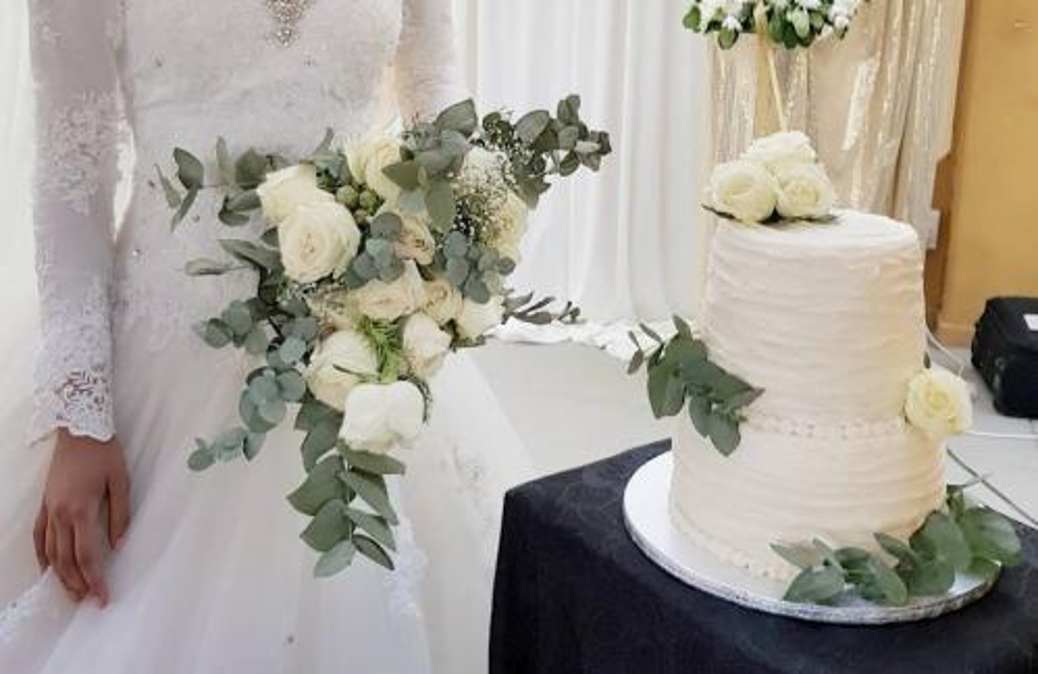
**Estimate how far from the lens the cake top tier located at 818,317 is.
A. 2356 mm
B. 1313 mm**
B. 1313 mm

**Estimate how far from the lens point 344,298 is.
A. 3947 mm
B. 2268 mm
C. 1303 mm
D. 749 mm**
C. 1303 mm

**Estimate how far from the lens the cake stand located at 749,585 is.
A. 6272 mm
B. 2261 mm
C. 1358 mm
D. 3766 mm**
C. 1358 mm

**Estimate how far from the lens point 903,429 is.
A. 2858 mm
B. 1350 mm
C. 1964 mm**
B. 1350 mm

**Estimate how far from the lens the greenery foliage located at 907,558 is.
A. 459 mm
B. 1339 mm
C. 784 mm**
B. 1339 mm

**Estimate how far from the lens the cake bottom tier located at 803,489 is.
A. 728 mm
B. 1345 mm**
B. 1345 mm

